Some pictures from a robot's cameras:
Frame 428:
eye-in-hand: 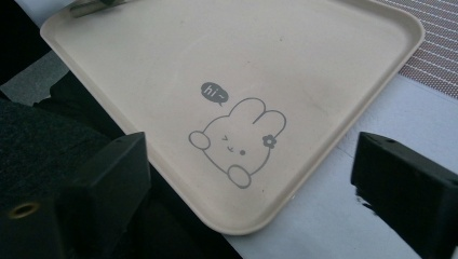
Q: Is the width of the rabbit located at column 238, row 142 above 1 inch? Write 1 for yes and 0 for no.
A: 1
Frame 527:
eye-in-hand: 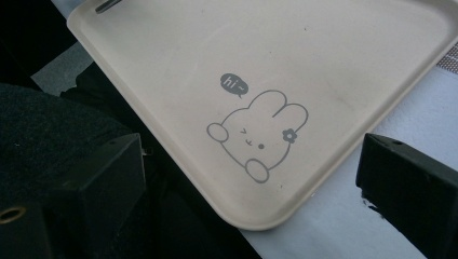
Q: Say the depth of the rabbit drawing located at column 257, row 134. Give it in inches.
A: About 7.6 inches.
